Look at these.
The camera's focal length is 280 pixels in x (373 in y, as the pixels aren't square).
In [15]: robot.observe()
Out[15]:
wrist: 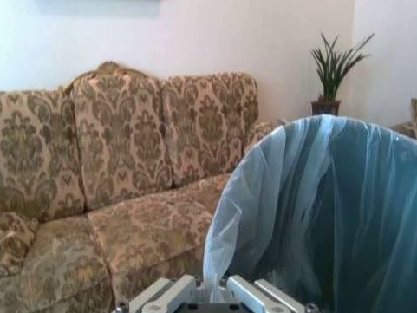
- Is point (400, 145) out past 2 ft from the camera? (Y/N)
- N
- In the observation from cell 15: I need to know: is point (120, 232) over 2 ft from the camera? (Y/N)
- Y
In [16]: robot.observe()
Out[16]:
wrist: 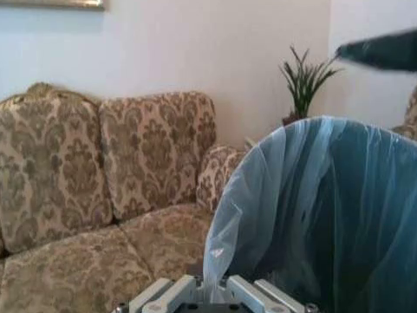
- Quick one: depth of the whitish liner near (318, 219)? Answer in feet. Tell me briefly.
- I'd say 0.9 ft.
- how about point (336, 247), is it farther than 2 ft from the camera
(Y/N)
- N
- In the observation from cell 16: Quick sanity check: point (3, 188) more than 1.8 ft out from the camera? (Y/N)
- Y
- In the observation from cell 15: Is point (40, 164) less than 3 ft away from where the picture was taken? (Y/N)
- N
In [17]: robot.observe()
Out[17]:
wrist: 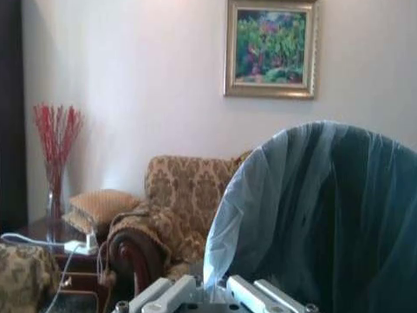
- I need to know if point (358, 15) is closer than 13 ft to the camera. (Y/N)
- Y
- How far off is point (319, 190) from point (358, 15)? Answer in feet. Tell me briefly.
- Close to 9.1 ft.
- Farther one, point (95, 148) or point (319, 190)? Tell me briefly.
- Point (95, 148) is more distant.
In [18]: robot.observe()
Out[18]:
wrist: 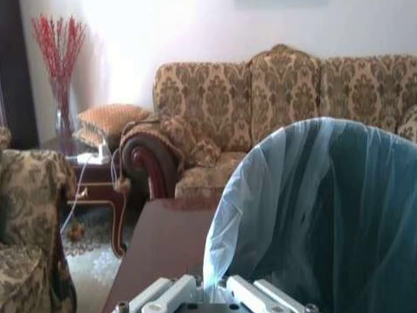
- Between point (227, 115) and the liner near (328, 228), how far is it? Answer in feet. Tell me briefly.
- 6.4 ft or so.
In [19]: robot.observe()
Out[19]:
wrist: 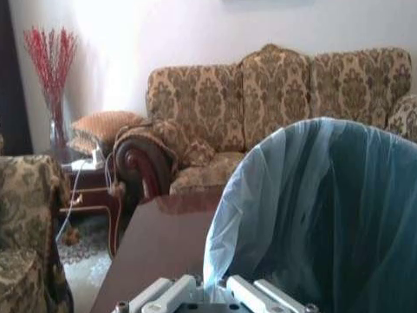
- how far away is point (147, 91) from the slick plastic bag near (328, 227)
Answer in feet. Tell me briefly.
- Just about 6.9 ft.
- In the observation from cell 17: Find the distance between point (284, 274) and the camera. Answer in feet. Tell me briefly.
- Estimated at 0.8 ft.
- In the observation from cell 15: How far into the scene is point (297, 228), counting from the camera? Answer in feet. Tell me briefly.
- It's 0.9 ft away.
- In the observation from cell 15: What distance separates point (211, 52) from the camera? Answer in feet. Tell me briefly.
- Close to 7.3 ft.
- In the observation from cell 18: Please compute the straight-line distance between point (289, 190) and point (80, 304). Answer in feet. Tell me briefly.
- My estimate is 5.1 ft.
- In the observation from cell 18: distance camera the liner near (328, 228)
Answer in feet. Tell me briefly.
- Looks like 0.8 ft.
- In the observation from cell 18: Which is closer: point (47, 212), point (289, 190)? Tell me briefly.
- Closer: point (289, 190)
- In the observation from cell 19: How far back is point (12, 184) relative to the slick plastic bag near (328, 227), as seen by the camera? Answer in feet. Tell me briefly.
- I'd say 2.8 ft.
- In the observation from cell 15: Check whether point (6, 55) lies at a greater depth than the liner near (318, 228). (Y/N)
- Y
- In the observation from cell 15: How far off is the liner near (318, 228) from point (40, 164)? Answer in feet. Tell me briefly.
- Approximately 4.8 ft.
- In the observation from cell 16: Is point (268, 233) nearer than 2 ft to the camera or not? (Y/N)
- Y
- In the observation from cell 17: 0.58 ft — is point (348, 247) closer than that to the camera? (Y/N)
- N
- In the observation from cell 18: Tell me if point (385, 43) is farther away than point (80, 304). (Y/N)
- Y
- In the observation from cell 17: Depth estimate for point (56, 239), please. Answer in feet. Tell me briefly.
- Close to 6.4 ft.
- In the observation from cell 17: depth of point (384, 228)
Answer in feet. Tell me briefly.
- 0.8 ft or so.
